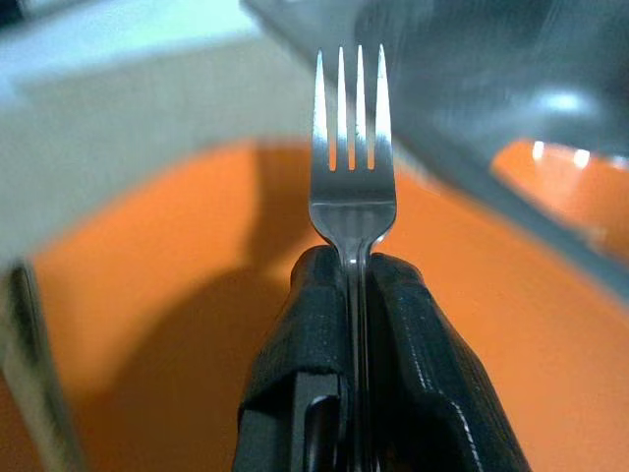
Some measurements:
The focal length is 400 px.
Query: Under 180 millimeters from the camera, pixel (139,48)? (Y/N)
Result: N
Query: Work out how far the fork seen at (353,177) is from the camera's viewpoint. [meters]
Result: Approximately 0.119 meters.
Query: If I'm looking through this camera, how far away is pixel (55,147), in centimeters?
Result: I'd say 18.8 centimeters.
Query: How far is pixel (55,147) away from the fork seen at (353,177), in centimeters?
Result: About 15.7 centimeters apart.
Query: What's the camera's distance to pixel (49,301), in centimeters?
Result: It's about 12.3 centimeters away.
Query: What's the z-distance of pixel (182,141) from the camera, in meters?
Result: Close to 0.194 meters.
